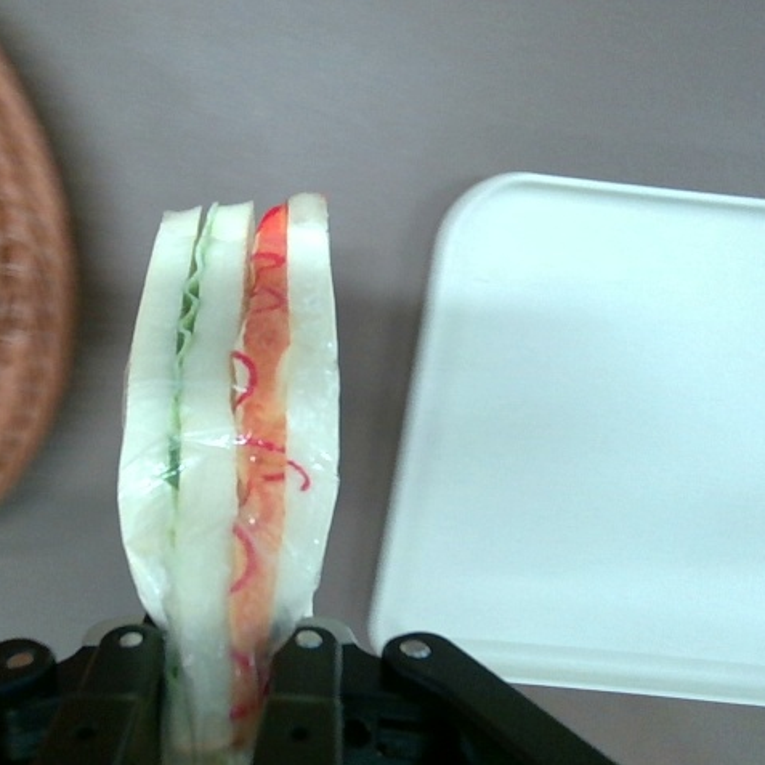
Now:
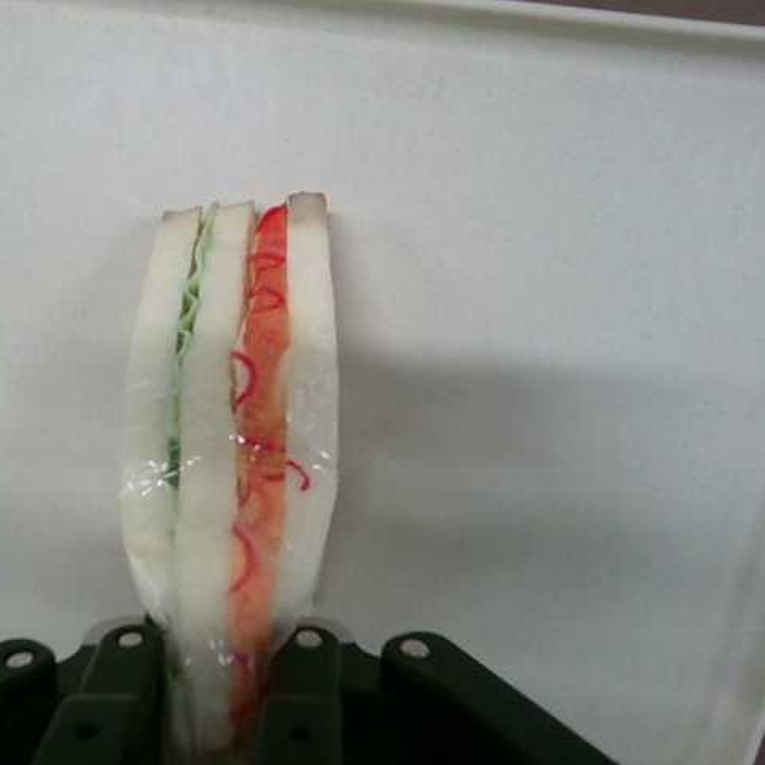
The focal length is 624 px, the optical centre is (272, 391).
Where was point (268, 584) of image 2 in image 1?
moved
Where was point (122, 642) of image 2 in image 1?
on the gripper
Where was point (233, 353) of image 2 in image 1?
moved
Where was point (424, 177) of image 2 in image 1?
out of view
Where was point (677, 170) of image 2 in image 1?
out of view
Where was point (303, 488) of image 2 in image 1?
moved
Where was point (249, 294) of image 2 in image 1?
moved
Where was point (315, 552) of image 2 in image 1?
moved
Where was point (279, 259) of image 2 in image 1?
moved
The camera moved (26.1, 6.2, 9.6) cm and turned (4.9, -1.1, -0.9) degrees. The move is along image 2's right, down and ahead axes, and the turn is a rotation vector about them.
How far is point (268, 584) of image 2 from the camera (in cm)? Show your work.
Same point in image 1: it moved, so can't triangulate
Depth by eye ≈ 12.3 cm
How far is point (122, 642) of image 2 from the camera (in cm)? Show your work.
Same point in image 1: it moves with the camera, so can't triangulate
Depth by eye ≈ 11.8 cm
